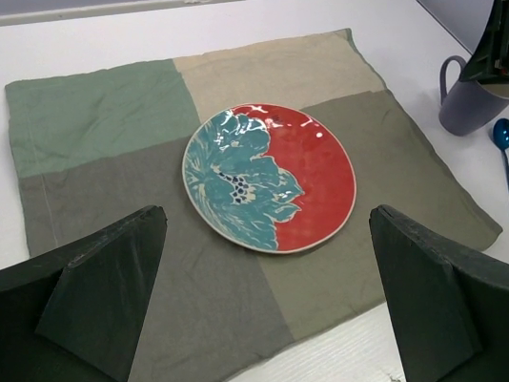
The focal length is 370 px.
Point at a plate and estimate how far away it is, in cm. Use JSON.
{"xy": [268, 175], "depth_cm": 47.1}
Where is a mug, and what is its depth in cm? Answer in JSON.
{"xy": [472, 103], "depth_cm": 54.9}
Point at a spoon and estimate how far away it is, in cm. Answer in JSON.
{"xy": [503, 132], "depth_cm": 60.9}
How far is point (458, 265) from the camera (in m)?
0.082
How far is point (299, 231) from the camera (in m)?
0.429
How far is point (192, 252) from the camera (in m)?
0.394
